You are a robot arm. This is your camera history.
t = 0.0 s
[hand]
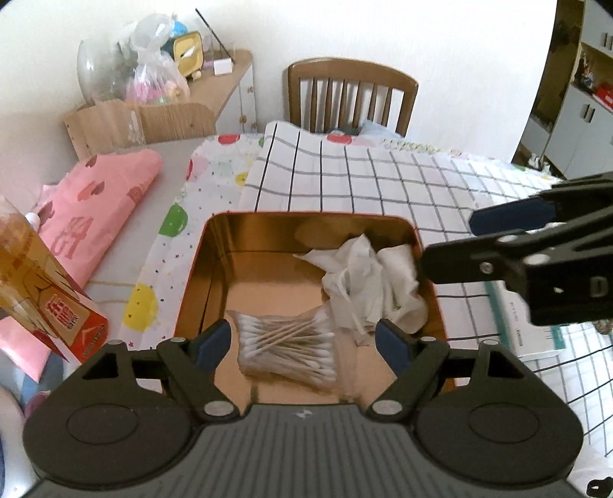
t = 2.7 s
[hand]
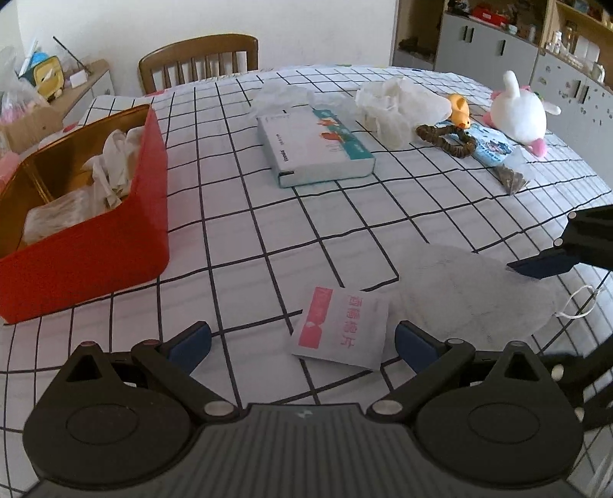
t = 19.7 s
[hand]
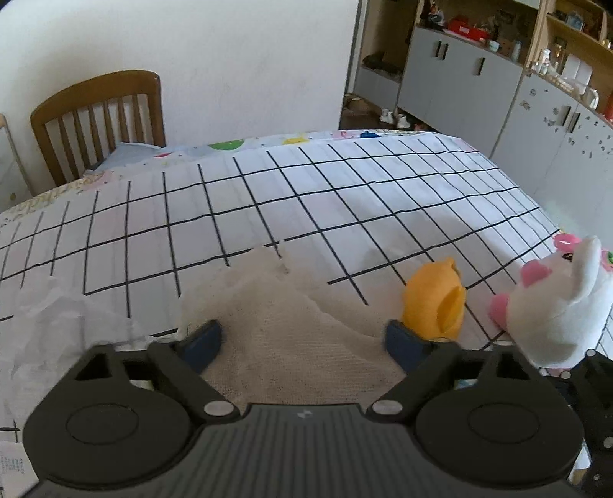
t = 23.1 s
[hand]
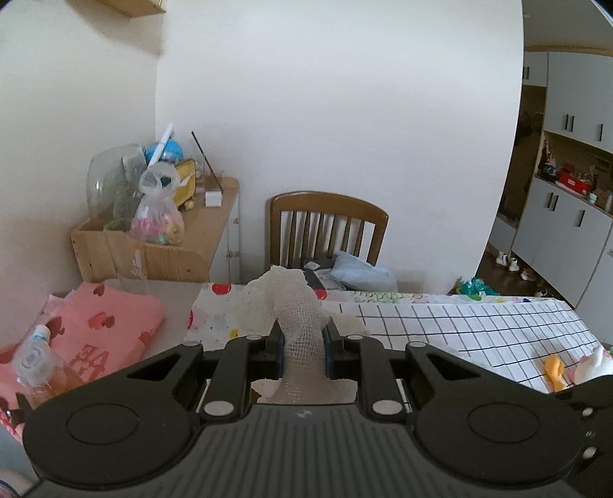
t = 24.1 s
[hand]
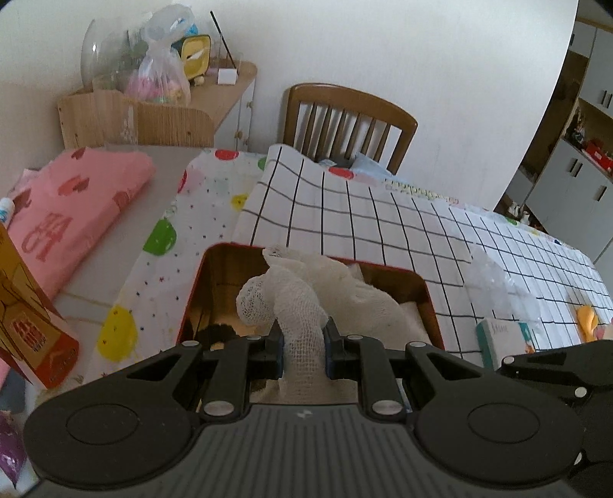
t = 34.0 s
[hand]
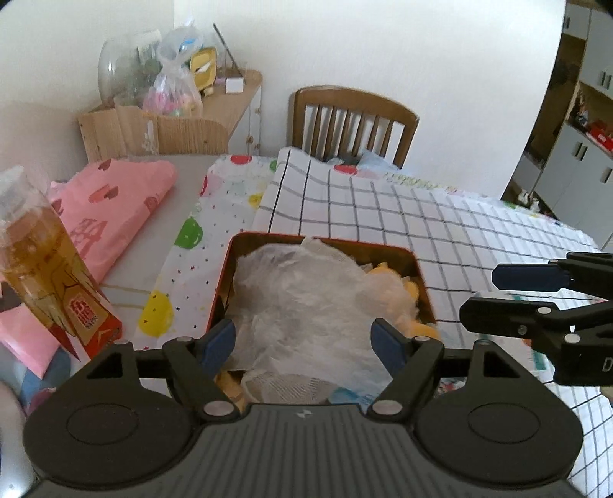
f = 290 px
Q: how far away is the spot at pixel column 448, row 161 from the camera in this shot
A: Seen from the camera, the spot at pixel column 448, row 161 lies at a depth of 1176 mm.
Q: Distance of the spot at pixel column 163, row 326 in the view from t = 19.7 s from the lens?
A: Seen from the camera, the spot at pixel column 163, row 326 in the view from t = 19.7 s lies at a depth of 163 mm.
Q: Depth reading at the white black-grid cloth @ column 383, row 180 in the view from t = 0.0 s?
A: The camera is separated from the white black-grid cloth @ column 383, row 180 in the view from t = 0.0 s by 389 mm.
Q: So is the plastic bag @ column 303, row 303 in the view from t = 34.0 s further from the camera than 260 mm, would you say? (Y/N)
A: N
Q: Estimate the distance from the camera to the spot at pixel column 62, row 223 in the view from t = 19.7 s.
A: The distance between the camera and the spot at pixel column 62, row 223 in the view from t = 19.7 s comes out to 208 mm.
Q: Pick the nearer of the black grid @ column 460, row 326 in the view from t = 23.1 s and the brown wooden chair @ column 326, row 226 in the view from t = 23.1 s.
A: In the depth comparison of the black grid @ column 460, row 326 in the view from t = 23.1 s and the brown wooden chair @ column 326, row 226 in the view from t = 23.1 s, the closer one is the black grid.
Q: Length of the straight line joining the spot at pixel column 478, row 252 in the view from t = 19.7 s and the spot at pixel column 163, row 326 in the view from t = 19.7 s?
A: Going straight from the spot at pixel column 478, row 252 in the view from t = 19.7 s to the spot at pixel column 163, row 326 in the view from t = 19.7 s covers 271 mm.
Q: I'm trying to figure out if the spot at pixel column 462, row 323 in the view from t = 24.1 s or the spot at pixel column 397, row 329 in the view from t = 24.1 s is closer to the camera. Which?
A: Of the spot at pixel column 462, row 323 in the view from t = 24.1 s and the spot at pixel column 397, row 329 in the view from t = 24.1 s, the shallower in depth is the spot at pixel column 397, row 329 in the view from t = 24.1 s.
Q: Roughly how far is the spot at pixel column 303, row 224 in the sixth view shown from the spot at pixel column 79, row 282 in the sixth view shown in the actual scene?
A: The real-world distance between the spot at pixel column 303, row 224 in the sixth view shown and the spot at pixel column 79, row 282 in the sixth view shown is approximately 282 mm.
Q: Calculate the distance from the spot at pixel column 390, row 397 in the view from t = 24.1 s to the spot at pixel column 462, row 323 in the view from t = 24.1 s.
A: Measured point to point, the spot at pixel column 390, row 397 in the view from t = 24.1 s and the spot at pixel column 462, row 323 in the view from t = 24.1 s are 281 mm apart.
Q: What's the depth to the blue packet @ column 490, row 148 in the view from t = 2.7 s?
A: The photo places the blue packet @ column 490, row 148 in the view from t = 2.7 s at a depth of 301 mm.
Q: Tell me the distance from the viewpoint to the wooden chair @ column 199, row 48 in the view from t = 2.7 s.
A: In camera coordinates, the wooden chair @ column 199, row 48 in the view from t = 2.7 s has a depth of 796 mm.
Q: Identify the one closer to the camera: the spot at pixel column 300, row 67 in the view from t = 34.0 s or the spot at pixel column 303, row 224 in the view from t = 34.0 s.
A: Measured from the camera, the closer of the spot at pixel column 300, row 67 in the view from t = 34.0 s and the spot at pixel column 303, row 224 in the view from t = 34.0 s is the spot at pixel column 303, row 224 in the view from t = 34.0 s.
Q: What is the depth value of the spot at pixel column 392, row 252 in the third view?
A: The camera sees the spot at pixel column 392, row 252 in the third view at a depth of 225 mm.
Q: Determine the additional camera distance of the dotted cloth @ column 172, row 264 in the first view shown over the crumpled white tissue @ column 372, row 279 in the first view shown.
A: How much farther the dotted cloth @ column 172, row 264 in the first view shown is than the crumpled white tissue @ column 372, row 279 in the first view shown from the camera: 52 mm.
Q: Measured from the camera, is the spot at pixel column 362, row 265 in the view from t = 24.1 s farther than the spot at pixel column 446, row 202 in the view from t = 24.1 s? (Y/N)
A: N
